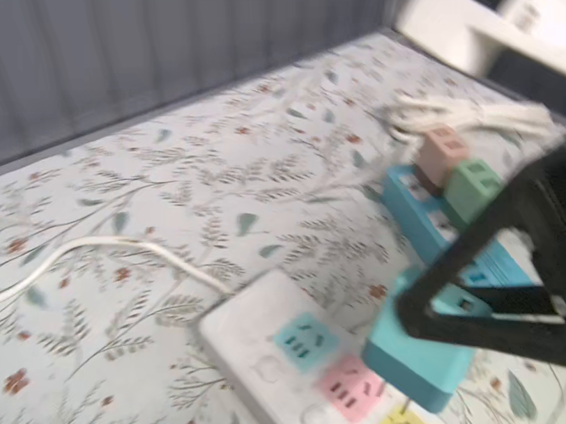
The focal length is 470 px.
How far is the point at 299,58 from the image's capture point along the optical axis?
715mm

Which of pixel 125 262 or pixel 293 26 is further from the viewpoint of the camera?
pixel 293 26

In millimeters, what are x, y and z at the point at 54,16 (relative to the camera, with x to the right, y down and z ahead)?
(-236, -188, 476)

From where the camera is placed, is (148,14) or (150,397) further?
(148,14)

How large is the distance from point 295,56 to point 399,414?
0.540 m

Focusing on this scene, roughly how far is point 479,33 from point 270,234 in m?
0.289

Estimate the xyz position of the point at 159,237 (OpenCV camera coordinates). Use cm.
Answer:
(-11.3, 2.2, 42.3)

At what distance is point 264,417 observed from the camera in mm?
295

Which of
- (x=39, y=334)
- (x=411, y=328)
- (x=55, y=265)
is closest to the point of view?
(x=411, y=328)

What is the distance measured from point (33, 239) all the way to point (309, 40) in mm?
476

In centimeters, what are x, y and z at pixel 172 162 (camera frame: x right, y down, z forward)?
(-11.9, -4.9, 49.9)

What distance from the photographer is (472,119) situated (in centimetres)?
55.7

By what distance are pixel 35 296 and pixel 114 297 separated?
2.54 inches

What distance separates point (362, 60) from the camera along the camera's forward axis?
66.8 cm

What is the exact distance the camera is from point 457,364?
0.200 meters

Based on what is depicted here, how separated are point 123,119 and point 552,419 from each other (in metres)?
0.526

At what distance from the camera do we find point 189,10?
56.6 centimetres

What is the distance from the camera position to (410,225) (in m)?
0.420

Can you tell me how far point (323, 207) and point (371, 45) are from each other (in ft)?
1.133

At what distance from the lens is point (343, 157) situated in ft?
1.684

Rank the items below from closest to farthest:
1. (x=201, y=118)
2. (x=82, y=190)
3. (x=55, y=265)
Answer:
(x=55, y=265), (x=82, y=190), (x=201, y=118)

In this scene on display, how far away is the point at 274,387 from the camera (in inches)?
11.66

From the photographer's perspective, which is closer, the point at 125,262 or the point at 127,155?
the point at 125,262
